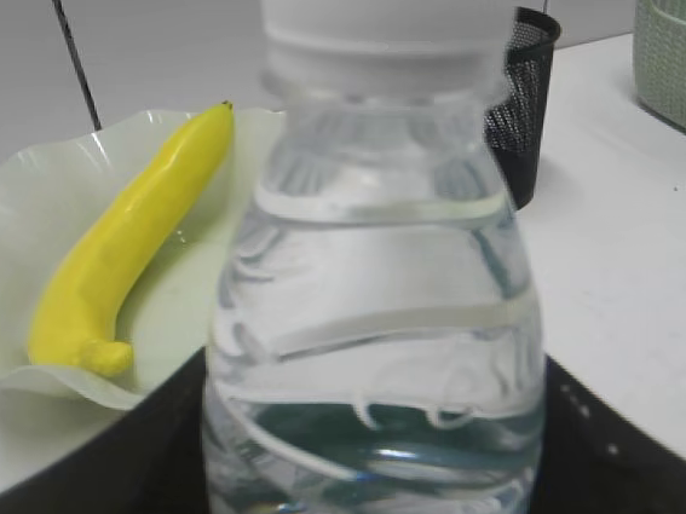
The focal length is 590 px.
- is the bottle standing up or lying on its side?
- standing upright
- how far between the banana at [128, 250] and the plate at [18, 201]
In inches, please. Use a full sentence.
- The banana at [128, 250] and the plate at [18, 201] sit about 3.0 in from each other.
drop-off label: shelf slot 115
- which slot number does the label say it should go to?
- it should go to shelf slot 115.
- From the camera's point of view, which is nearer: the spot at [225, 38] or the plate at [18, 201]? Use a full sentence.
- Of the spot at [225, 38] and the plate at [18, 201], the camera is closer to the plate at [18, 201].
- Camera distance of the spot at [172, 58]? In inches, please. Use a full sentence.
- The distance from the camera to the spot at [172, 58] is 17.0 in.
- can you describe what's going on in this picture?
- a clear bottle with a white top is right up close to the camera, over a white table. behind it on the left there's a yellow banana on a pale wavy-edged dish, and a black mesh container and part of a pale green container are further back. dark gripper parts show at the bottom on both sides of the bottle.
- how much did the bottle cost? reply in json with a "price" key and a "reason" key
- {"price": null, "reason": "can't tell the price from the photo"}
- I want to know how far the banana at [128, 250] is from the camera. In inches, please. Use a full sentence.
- The distance between the lens and the banana at [128, 250] is 11.6 in.
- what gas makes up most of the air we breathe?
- nitrogen
